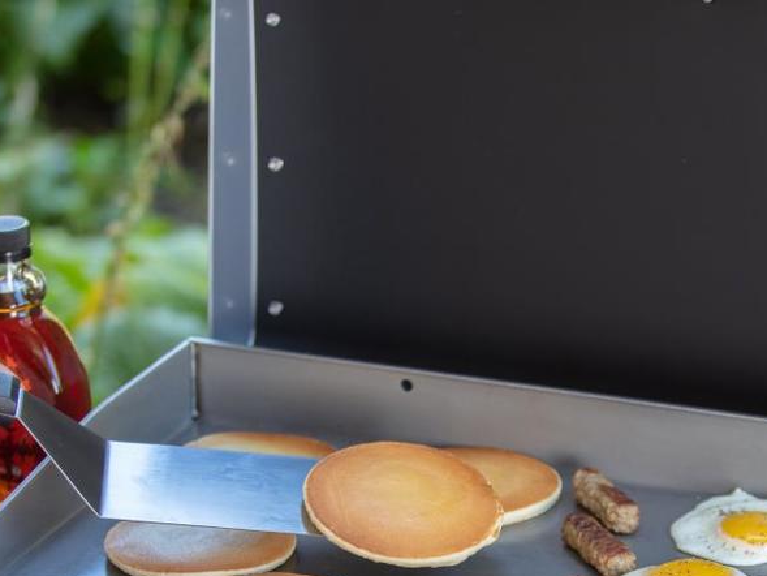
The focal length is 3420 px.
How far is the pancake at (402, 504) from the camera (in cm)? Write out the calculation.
Edges: (304, 506), (502, 508)
Physical size ≈ 11.4 cm
Apparent size = √((502 - 304)² + (508 - 506)²) = 198 px
Depth = focal length · physical size / apparent size = 3420 · 11.4 / 198 = 196.9 cm
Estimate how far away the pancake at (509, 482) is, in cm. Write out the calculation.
Edges: (457, 446), (515, 525)
Physical size ≈ 5.8 cm
Apparent size = √((515 - 457)² + (525 - 446)²) = 98 px
Depth = focal length · physical size / apparent size = 3420 · 5.8 / 98 = 202.4 cm
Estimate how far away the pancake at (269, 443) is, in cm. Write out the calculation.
Edges: (196, 439), (332, 451)
Physical size ≈ 8.3 cm
Apparent size = √((332 - 196)² + (451 - 439)²) = 137 px
Depth = focal length · physical size / apparent size = 3420 · 8.3 / 137 = 207.2 cm
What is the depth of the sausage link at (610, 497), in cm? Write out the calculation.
Edges: (572, 476), (638, 528)
Physical size ≈ 4.9 cm
Apparent size = √((638 - 572)² + (528 - 476)²) = 84 px
Depth = focal length · physical size / apparent size = 3420 · 4.9 / 84 = 199.5 cm
